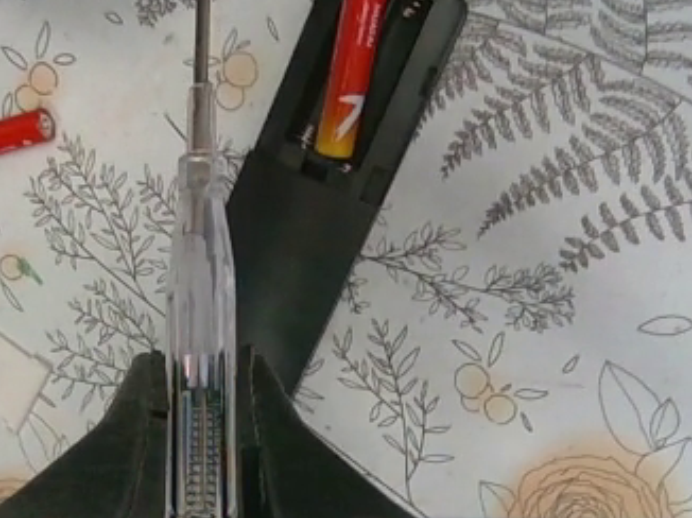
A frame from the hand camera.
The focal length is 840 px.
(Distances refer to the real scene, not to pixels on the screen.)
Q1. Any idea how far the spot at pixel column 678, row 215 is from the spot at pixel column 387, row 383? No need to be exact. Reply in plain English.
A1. The Euclidean distance from the spot at pixel column 678, row 215 to the spot at pixel column 387, row 383 measures 8 cm.

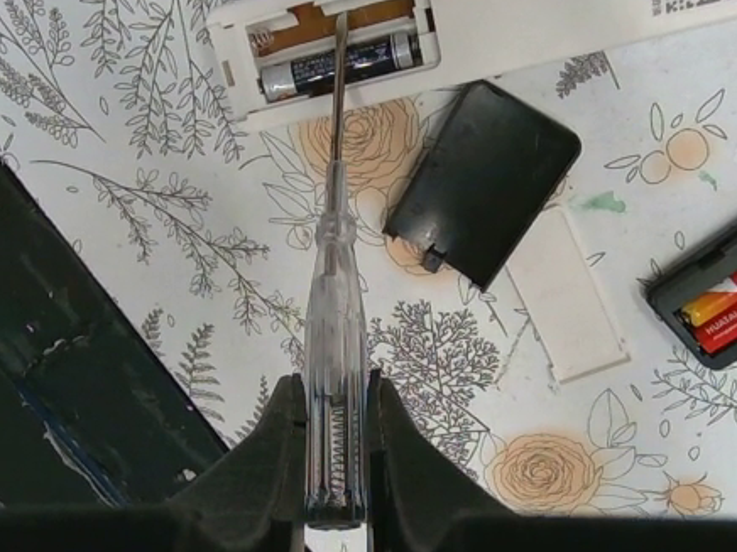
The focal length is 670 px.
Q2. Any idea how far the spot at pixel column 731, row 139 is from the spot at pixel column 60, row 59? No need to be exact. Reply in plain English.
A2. The Euclidean distance from the spot at pixel column 731, row 139 to the spot at pixel column 60, row 59 measures 21 cm.

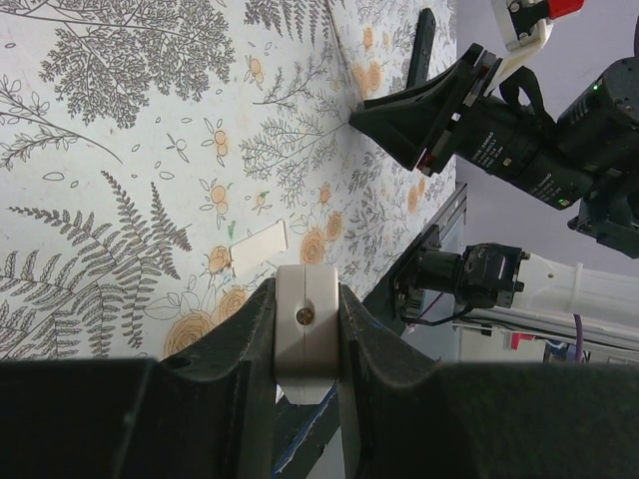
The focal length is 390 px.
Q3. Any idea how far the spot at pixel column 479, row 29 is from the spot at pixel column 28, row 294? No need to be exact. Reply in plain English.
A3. The Euclidean distance from the spot at pixel column 479, row 29 to the spot at pixel column 28, row 294 measures 75 cm.

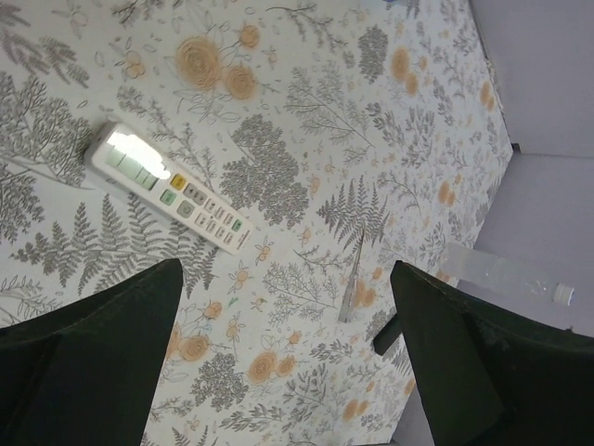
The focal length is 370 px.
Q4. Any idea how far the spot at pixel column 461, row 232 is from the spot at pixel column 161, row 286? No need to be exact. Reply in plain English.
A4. The Euclidean distance from the spot at pixel column 461, row 232 to the spot at pixel column 161, row 286 measures 73 cm.

